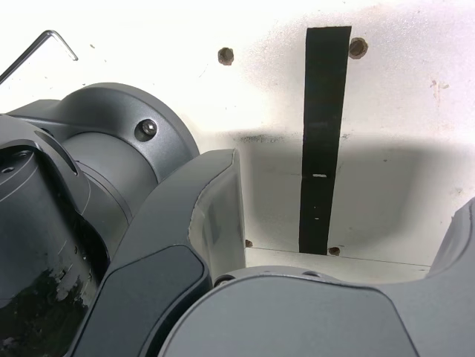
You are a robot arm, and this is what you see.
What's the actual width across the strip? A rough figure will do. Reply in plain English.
The strip is approximately 2 centimetres in width.
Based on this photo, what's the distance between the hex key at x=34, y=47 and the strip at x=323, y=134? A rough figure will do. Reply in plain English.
Measured point to point, the hex key and the strip are 18 centimetres apart.
